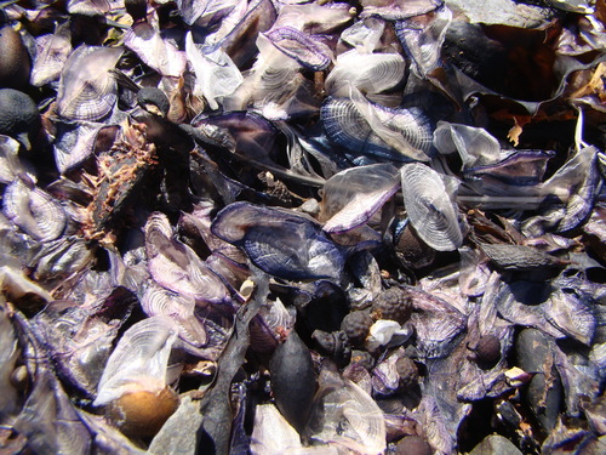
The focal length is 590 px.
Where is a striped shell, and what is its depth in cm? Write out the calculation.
Pixel: (430, 208)
Opposite edges: (410, 164), (451, 250)
Size in pixels = sqrt((451 - 410)^2 + (250 - 164)^2) = 95 px
Real size: about 3.7 cm
Distance from the camera = focal length * real size / size in pixels = 590 * 3.7 / 95 = 23.0 cm
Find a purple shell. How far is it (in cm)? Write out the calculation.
Pixel: (280, 242)
Opposite edges: (217, 215), (342, 268)
Size in pixels = sqrt((342 - 217)^2 + (268 - 215)^2) = 136 px
Real size: about 5.1 cm
Distance from the camera = focal length * real size / size in pixels = 590 * 5.1 / 136 = 22.1 cm
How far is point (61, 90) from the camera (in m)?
0.253
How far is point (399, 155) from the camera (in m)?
0.234
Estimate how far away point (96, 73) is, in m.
0.258
